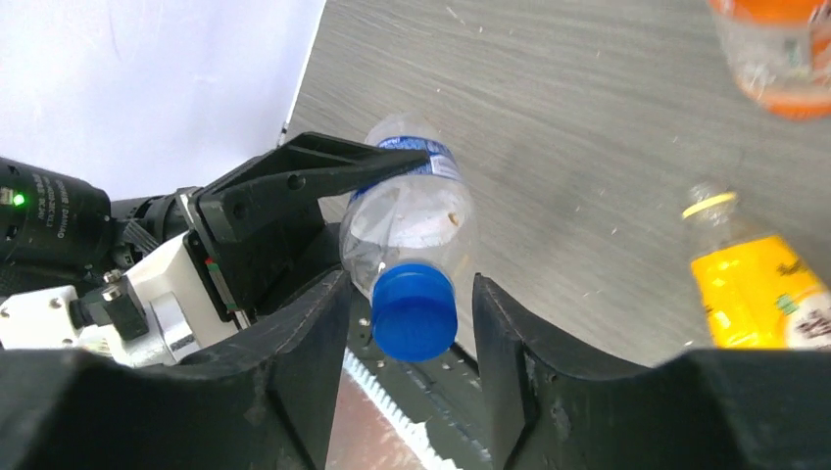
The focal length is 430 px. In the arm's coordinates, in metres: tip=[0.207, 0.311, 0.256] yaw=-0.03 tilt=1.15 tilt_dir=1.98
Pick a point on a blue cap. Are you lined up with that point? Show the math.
Blue cap: at (414, 301)
Spot straight below the gripper: (409, 284)
Gap right in the picture ≈ 0.010 m
Gap up in the picture ≈ -0.005 m
Picture right, in the arm's axes = (cos(yaw), sin(yaw)) = (cos(-0.03), sin(-0.03)) = (1.000, -0.030)
Picture up, in the arm's axes = (-sin(yaw), cos(yaw)) = (0.030, 1.000)
Move = gap right × picture right + gap up × picture up = 0.010 × (1.000, -0.030) + (-0.005) × (0.030, 1.000) = (0.010, -0.005) m
Target = tip + move = (0.207, 0.311) + (0.010, -0.005) = (0.217, 0.306) m
Distance to move = √(0.010² + (-0.005)²) = 0.011 m
Lined up (within 0.02 m)? 0.011 < 0.02, so yes
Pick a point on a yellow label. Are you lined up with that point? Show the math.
Yellow label: at (765, 299)
Spot straight below the gripper: (409, 284)
Gap right in the picture ≈ 0.086 m
Gap up in the picture ≈ -0.008 m
Picture right, in the arm's axes = (cos(yaw), sin(yaw)) = (cos(-0.03), sin(-0.03)) = (1.000, -0.030)
Picture up, in the arm's axes = (-sin(yaw), cos(yaw)) = (0.030, 1.000)
Move = gap right × picture right + gap up × picture up = 0.086 × (1.000, -0.030) + (-0.008) × (0.030, 1.000) = (0.086, -0.011) m
Target = tip + move = (0.207, 0.311) + (0.086, -0.011) = (0.293, 0.300) m
Distance to move = √(0.086² + (-0.011)²) = 0.087 m
Lined up (within 0.02 m)? 0.087 ≥ 0.02, so no
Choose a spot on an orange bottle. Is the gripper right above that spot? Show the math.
Orange bottle: at (774, 31)
Spot straight below the gripper: (409, 284)
Gap right in the picture ≈ 0.100 m
Gap up in the picture ≈ 0.100 m
Picture right, in the arm's axes = (cos(yaw), sin(yaw)) = (cos(-0.03), sin(-0.03)) = (1.000, -0.030)
Picture up, in the arm's axes = (-sin(yaw), cos(yaw)) = (0.030, 1.000)
Move = gap right × picture right + gap up × picture up = 0.100 × (1.000, -0.030) + 0.100 × (0.030, 1.000) = (0.103, 0.097) m
Target = tip + move = (0.207, 0.311) + (0.103, 0.097) = (0.310, 0.408) m
Distance to move = √(0.103² + 0.097²) = 0.141 m
Lined up (within 0.02 m)? 0.141 ≥ 0.02, so no
